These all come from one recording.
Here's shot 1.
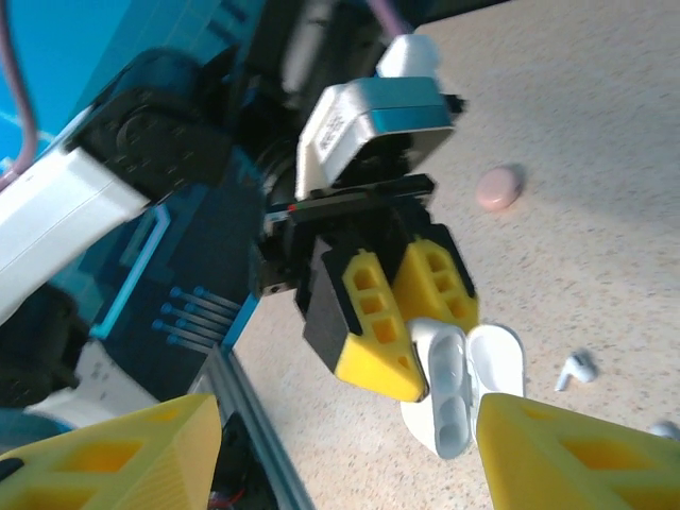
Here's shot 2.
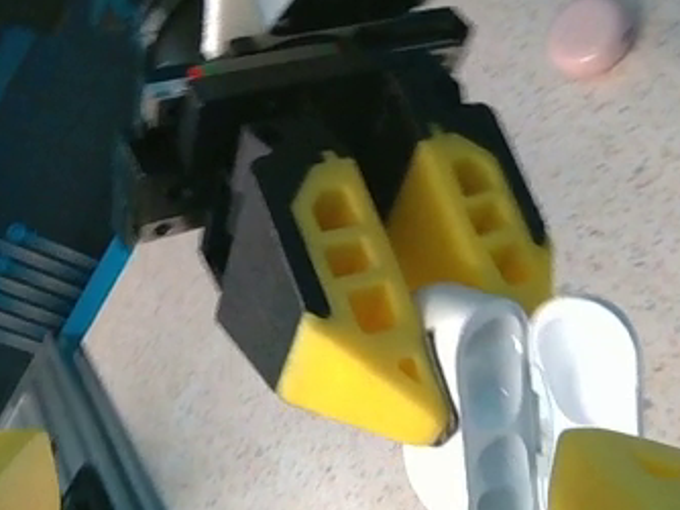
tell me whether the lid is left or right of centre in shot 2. Right.
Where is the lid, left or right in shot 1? Right.
